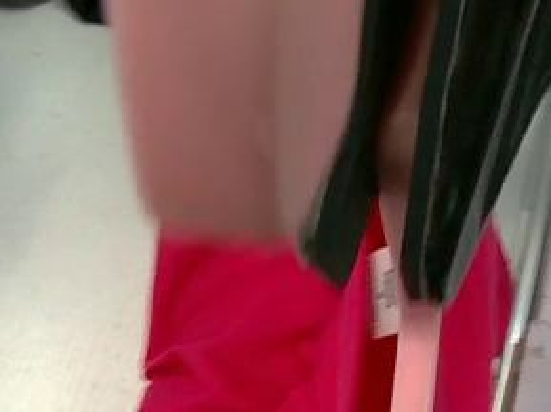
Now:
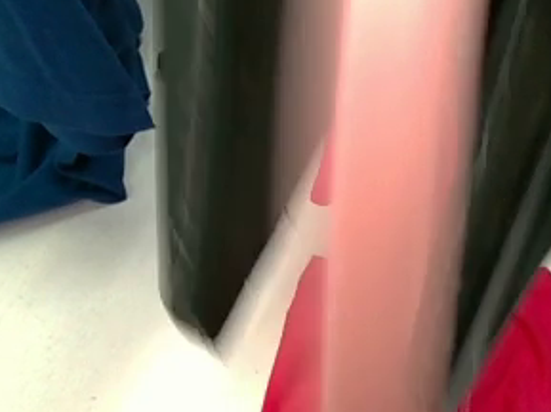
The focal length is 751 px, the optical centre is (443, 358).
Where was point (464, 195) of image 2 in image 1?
moved
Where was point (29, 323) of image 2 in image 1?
out of view
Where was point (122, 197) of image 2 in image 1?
out of view
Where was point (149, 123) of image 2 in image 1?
out of view
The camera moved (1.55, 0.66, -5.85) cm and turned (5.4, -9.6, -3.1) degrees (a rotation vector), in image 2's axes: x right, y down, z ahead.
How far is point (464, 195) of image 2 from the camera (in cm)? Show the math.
In image 1: it moved, so can't triangulate
Depth ≈ 8.4 cm
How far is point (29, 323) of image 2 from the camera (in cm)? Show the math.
In image 1: out of view, so can't triangulate
Depth ≈ 53.0 cm
